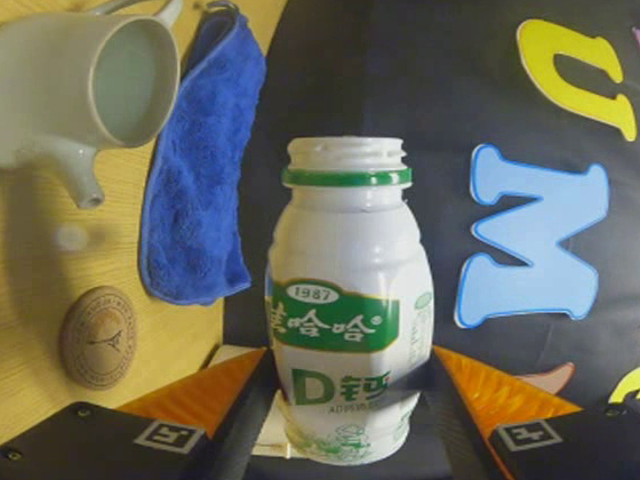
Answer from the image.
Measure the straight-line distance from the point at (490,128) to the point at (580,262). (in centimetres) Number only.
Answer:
32.4
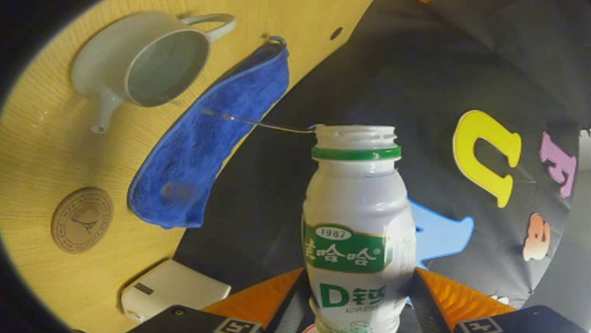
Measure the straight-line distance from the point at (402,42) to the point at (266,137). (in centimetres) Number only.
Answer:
49.7
